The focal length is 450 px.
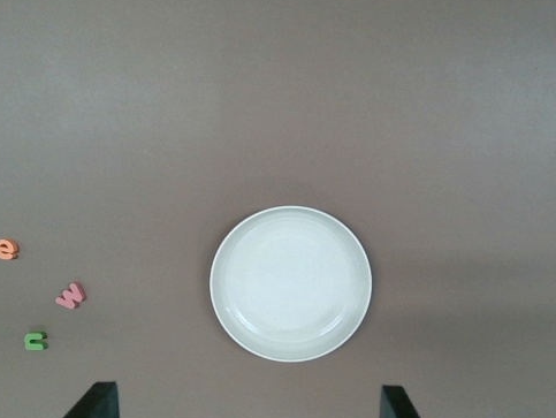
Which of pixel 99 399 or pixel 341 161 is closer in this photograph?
pixel 99 399

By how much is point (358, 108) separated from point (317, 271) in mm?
206

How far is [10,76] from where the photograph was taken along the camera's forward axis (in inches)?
21.43

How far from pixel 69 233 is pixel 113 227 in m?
0.057

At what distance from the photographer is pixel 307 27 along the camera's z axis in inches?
21.02

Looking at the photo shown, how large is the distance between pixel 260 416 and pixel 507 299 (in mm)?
360

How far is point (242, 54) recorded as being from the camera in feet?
1.766

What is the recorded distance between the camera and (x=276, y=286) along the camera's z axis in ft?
1.849

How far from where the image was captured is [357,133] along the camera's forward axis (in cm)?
54.6

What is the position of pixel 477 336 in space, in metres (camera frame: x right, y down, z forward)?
(0.261, 0.168, 0.570)

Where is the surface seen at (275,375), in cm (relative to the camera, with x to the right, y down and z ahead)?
(-0.3, 22.2, 58.1)

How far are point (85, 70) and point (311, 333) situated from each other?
16.76 inches

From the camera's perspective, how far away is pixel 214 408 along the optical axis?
0.587 meters

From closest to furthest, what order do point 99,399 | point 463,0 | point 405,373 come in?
point 99,399 → point 463,0 → point 405,373

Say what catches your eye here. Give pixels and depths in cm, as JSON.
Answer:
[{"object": "beige plate", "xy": [289, 282], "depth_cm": 56.3}]

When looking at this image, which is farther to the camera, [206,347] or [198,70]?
[206,347]

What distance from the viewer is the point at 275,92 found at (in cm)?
54.2

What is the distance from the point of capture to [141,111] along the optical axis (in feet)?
1.793
